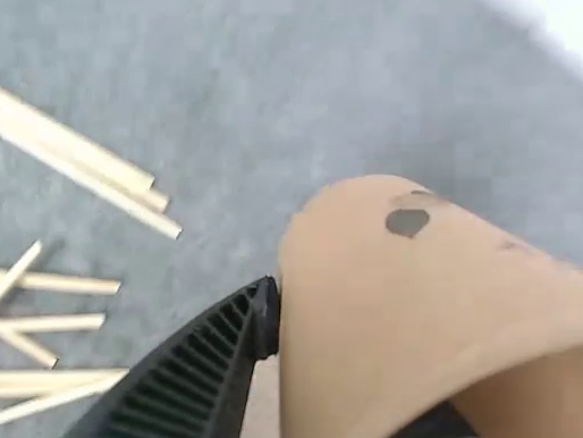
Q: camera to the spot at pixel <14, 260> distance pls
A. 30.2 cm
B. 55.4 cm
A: A
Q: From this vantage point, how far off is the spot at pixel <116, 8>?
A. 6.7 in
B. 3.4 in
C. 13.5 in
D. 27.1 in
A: C
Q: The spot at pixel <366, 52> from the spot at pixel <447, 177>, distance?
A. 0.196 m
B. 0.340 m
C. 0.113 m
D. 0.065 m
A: C
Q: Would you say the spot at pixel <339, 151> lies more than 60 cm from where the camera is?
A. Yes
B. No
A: B
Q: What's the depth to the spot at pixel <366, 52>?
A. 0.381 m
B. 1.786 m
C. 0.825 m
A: A
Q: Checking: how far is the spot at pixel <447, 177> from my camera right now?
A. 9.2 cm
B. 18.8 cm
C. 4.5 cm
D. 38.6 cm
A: D
